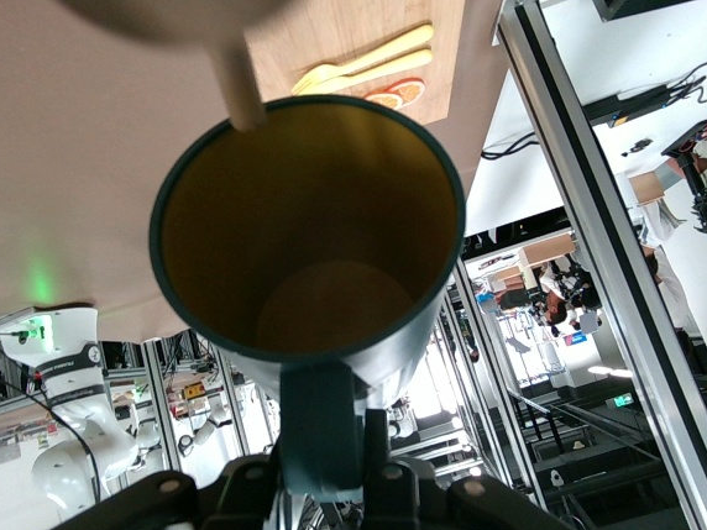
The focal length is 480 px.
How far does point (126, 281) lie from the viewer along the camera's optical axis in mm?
1049

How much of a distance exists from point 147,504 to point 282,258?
108 mm

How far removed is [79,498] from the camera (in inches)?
37.15

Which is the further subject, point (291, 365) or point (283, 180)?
point (283, 180)

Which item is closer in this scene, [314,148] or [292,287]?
[314,148]

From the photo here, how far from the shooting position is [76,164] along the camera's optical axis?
0.573 metres

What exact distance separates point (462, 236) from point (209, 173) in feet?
0.252

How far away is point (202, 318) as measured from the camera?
131 mm

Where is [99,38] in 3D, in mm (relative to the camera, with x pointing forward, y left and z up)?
(407, 213, 190)

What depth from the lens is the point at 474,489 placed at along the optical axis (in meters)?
0.107

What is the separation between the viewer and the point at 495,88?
691 mm

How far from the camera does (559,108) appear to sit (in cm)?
49.0

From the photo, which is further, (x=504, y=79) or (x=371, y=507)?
(x=504, y=79)

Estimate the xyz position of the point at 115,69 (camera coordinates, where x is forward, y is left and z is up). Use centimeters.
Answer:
(44.6, 21.9, 18.0)

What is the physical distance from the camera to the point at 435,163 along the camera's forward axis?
0.131 metres

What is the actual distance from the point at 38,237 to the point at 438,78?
2.039 feet

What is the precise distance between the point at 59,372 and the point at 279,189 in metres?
1.105
